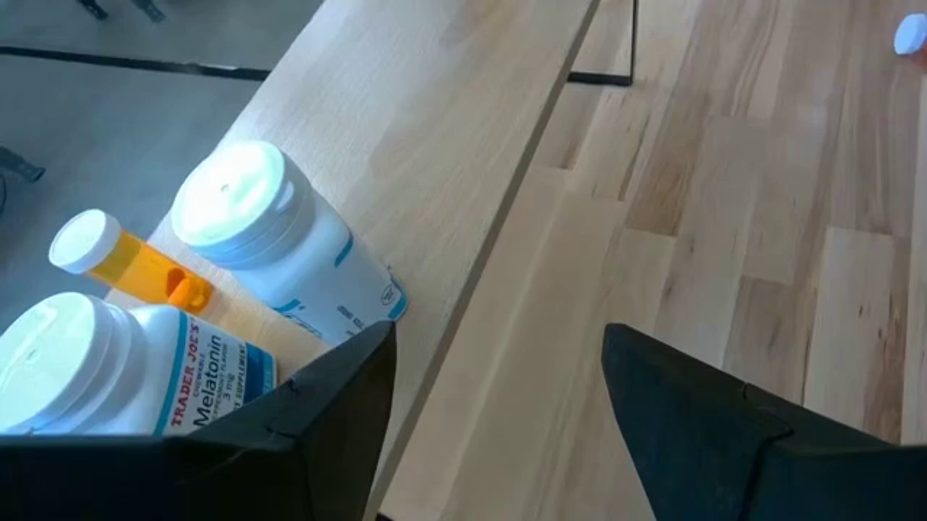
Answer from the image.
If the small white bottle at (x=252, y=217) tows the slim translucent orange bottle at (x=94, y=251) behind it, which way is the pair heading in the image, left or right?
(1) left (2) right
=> (2)
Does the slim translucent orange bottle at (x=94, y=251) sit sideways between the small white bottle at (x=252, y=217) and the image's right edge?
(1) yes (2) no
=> (2)
